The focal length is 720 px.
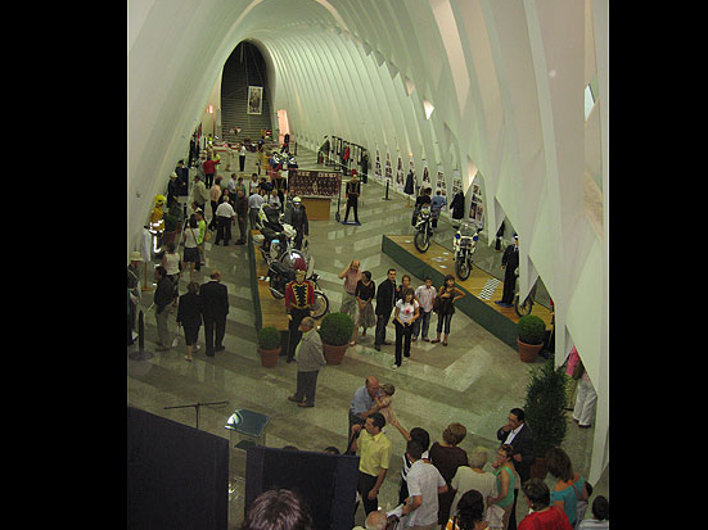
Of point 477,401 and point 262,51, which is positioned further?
point 262,51

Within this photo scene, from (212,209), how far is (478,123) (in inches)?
335

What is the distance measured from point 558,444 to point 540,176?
16.0ft

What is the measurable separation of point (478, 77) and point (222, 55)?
1619 cm

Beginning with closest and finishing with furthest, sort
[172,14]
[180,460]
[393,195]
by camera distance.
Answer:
1. [180,460]
2. [172,14]
3. [393,195]

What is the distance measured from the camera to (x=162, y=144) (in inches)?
515

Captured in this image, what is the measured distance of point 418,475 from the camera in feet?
18.9

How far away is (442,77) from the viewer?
1614 cm

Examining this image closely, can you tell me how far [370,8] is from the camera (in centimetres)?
2080

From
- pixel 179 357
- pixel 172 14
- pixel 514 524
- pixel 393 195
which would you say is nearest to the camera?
pixel 514 524

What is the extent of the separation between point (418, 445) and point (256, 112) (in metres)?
51.1

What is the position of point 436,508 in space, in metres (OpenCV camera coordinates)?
(0.67, 2.00, 5.89)

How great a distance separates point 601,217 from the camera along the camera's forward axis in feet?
32.6

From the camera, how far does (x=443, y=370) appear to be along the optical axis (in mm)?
10963

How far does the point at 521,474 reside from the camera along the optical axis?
23.3 feet

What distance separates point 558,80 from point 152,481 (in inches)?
278

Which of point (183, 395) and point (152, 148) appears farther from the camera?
point (152, 148)

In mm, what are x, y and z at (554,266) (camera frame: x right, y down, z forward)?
(2824, 18, 10108)

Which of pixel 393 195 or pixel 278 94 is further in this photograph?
pixel 278 94

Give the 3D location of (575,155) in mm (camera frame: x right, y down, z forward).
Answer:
(2982, -1474, 9671)

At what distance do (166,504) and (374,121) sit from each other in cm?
2754

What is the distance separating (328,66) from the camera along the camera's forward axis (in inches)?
1445

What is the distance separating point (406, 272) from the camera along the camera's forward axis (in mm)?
16760
